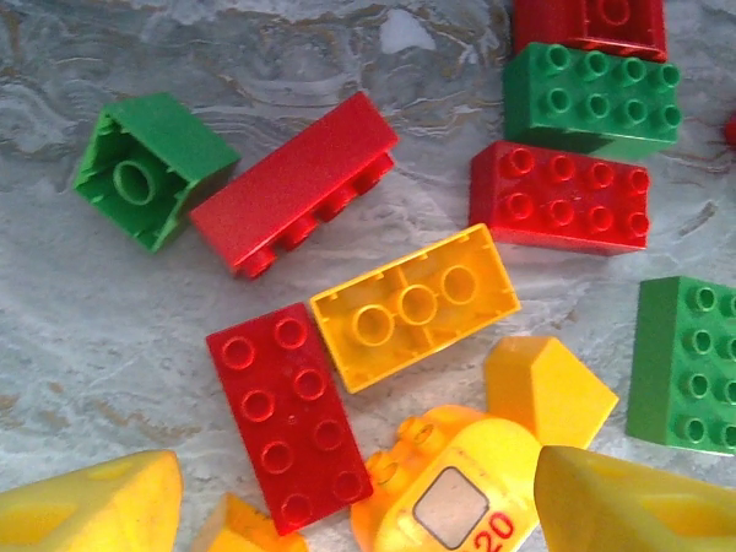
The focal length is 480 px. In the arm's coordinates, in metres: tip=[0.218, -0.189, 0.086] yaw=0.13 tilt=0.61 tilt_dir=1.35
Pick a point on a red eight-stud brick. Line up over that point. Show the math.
Red eight-stud brick: pixel (288, 417)
Where the gripper would land: (316, 435)
Offset right in the picture ≈ -0.007 m
Offset up in the picture ≈ 0.005 m
Picture right, in the arm's axes = (cos(yaw), sin(yaw)) = (cos(0.13), sin(0.13)) = (0.992, 0.130)
Picture up, in the arm's axes = (-sin(yaw), cos(yaw)) = (-0.130, 0.992)
Move = offset right × picture right + offset up × picture up = -0.007 × (0.992, 0.130) + 0.005 × (-0.130, 0.992) = (-0.008, 0.004) m
Target = tip + move = (0.218, -0.189) + (-0.008, 0.004) = (0.210, -0.185) m
Distance to move = √((-0.008)² + 0.004²) = 0.009 m
Lined up before the move (within 0.02 m)? 0.009 < 0.02, so yes
